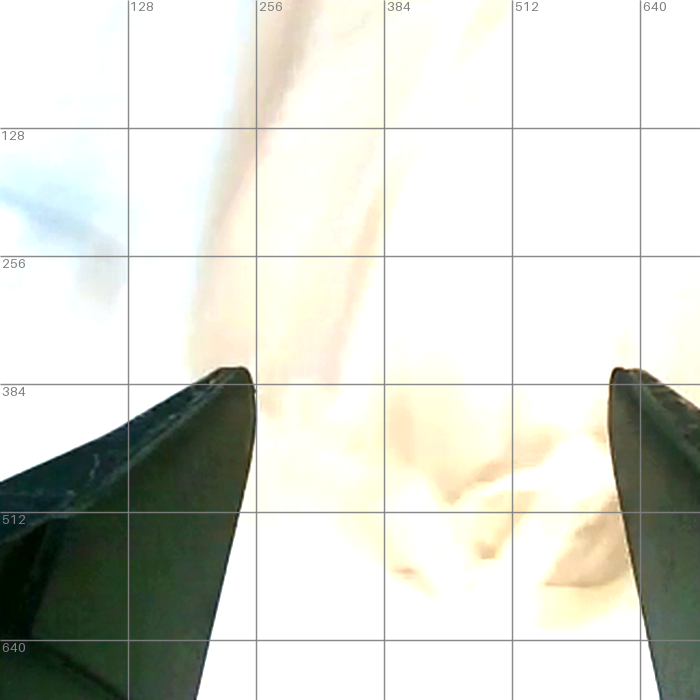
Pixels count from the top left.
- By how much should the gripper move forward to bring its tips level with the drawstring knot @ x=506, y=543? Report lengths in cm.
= 2.6
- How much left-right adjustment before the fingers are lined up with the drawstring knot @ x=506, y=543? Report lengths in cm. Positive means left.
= -2.2
